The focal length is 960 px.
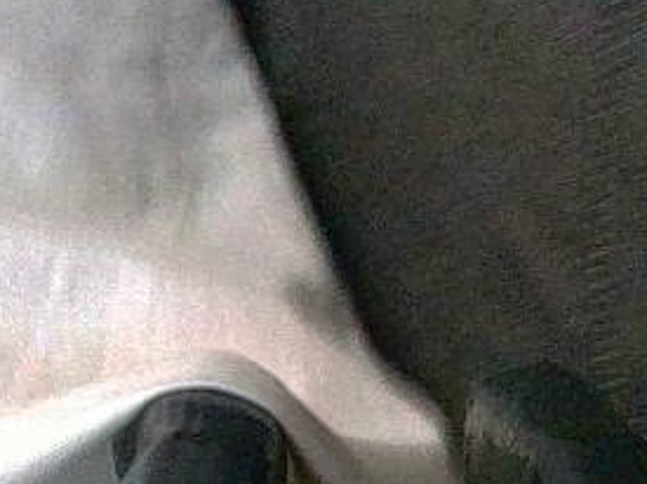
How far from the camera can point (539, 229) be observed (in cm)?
20.9

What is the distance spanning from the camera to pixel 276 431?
0.088m

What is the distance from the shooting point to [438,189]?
24.3 cm

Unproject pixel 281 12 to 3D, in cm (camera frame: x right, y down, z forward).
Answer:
(-1.5, -7.8, 33.9)

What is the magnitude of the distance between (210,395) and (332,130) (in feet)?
0.700

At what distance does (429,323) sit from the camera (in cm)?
24.3

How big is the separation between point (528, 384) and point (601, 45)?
0.120m

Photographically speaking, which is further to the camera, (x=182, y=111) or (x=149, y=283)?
(x=182, y=111)

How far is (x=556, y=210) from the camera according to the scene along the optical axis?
0.669ft

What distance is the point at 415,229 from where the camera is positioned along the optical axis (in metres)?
0.251

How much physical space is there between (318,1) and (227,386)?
9.44 inches

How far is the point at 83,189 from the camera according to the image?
196 mm

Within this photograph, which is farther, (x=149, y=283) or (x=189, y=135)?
(x=189, y=135)

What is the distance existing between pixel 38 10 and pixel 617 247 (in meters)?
0.154

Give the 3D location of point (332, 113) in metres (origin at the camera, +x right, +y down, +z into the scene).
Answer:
(0.003, -0.038, 0.296)

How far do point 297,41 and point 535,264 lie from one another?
145 mm

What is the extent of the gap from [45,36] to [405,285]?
0.363 ft

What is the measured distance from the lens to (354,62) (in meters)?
0.286

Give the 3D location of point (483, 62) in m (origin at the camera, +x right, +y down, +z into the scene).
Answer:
(0.037, -0.041, 0.230)

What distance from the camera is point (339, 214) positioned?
0.288m
